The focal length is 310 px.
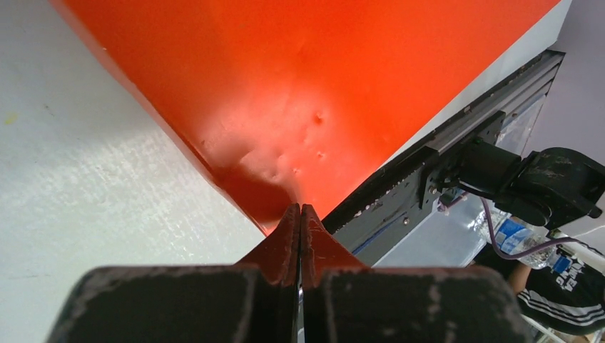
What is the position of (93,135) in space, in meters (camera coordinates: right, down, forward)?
(-0.096, -0.017, 0.139)

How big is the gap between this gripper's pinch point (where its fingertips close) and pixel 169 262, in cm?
10.9

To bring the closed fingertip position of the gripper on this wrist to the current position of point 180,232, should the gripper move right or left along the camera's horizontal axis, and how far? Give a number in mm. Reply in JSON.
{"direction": "left", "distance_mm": 77}

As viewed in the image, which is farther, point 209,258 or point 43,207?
point 209,258

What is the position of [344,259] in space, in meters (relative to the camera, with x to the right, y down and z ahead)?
(0.011, 0.023, 0.082)

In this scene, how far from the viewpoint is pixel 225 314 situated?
3.1cm

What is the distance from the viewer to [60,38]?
0.117 m

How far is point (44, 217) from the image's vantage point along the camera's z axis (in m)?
0.142

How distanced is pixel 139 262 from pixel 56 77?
113mm

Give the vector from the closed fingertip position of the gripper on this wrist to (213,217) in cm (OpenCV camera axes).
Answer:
(-6.0, 1.3, 5.8)

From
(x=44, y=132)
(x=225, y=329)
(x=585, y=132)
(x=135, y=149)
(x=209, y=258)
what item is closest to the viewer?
(x=225, y=329)

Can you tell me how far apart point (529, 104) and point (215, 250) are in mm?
600

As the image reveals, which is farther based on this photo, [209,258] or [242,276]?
[209,258]

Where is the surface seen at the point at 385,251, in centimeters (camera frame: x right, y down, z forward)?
(11.2, 10.9, 42.1)

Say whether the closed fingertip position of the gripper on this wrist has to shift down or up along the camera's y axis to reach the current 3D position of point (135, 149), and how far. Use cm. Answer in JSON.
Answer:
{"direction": "up", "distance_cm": 2.9}

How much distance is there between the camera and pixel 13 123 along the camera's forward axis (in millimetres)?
120

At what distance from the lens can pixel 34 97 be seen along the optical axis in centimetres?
12.0

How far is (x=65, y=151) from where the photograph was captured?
135 mm

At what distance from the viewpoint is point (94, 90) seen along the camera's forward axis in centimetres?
13.1

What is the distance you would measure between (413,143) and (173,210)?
272 mm

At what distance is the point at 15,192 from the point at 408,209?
0.381 meters

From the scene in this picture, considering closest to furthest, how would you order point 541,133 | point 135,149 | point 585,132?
point 135,149
point 585,132
point 541,133

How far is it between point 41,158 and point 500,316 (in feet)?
0.549

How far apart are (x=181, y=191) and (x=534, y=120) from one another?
2.335 ft

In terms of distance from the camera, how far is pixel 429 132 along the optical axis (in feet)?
1.191

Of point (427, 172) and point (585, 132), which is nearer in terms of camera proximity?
point (427, 172)

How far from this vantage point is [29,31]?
11.1 cm
